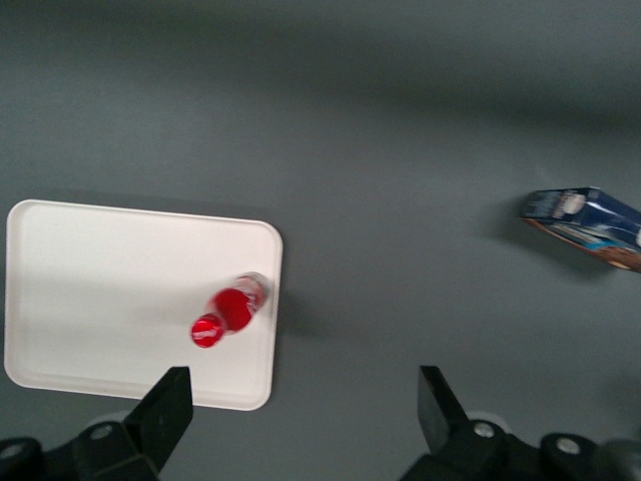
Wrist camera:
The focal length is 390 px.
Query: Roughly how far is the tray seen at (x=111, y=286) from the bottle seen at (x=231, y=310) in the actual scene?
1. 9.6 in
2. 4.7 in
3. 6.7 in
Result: 1
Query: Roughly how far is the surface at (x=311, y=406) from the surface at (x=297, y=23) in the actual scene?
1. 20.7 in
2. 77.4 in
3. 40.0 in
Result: 1
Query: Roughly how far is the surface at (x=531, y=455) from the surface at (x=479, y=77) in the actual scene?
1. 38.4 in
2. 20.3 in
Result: 2
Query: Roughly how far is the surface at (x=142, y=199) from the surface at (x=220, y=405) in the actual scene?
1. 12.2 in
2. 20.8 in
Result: 1
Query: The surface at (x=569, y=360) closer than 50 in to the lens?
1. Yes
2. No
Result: 1
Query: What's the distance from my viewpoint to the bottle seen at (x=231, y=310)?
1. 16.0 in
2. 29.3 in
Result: 1
